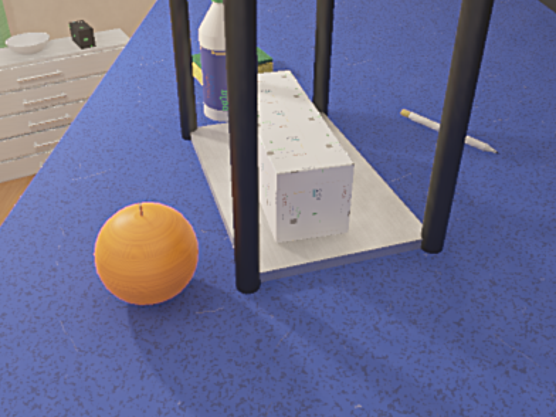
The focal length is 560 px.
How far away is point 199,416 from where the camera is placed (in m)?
0.374

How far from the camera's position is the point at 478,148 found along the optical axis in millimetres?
648

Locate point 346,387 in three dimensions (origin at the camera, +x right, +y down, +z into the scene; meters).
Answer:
(0.046, 0.120, 0.394)

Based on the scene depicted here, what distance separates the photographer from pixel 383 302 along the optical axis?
45.7cm

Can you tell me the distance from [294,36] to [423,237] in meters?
0.575

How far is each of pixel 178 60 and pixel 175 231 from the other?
0.260 m

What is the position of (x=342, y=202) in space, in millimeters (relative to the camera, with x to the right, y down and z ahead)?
(55, -6, 485)

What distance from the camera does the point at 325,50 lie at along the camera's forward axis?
65.0cm

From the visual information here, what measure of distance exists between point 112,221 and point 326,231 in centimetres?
18.6

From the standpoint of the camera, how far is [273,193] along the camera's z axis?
476mm

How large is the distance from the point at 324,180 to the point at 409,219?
106 millimetres

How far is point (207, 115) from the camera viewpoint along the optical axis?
71.2 cm

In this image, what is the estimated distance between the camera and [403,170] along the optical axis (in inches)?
24.11

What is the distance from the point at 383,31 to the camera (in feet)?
3.213

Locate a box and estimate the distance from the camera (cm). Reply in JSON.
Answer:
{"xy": [299, 163], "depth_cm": 46.4}
